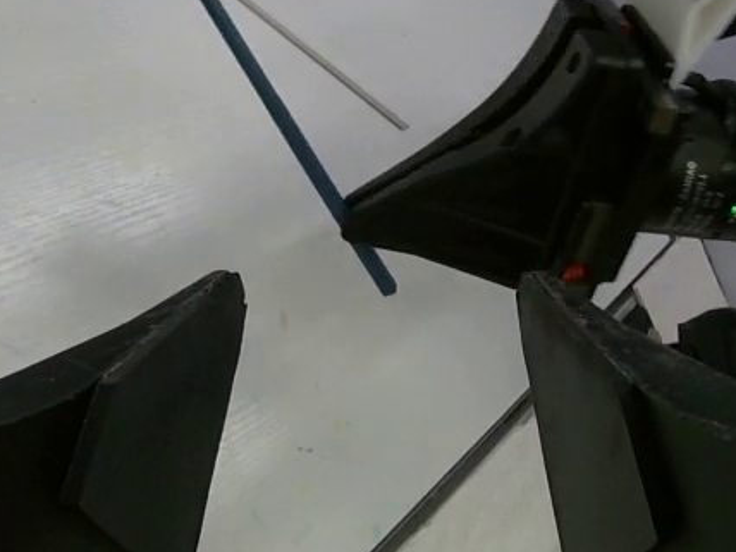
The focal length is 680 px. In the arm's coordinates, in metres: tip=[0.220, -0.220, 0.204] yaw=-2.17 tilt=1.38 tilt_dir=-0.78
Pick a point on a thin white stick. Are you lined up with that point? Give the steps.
Thin white stick: pixel (349, 83)
Going straight down, the gripper lands at: (74, 388)
Gap right in the image: about 0.134 m
Gap up in the image: about 0.212 m
Image right, in the arm's axes = (cos(yaw), sin(yaw)) = (cos(-2.17), sin(-2.17)) = (-0.564, -0.826)
Image up, in the arm's axes = (-sin(yaw), cos(yaw)) = (0.826, -0.564)
Move = gap right * image right + gap up * image up = 0.134 * (-0.564, -0.826) + 0.212 * (0.826, -0.564) = (0.100, -0.230) m
Target = tip + move = (0.220, -0.220) + (0.100, -0.230) = (0.320, -0.450) m
Length of the move = sqrt(0.100^2 + (-0.230)^2) = 0.251 m
Lined up (within 0.02 m)? 0.251 >= 0.02, so no
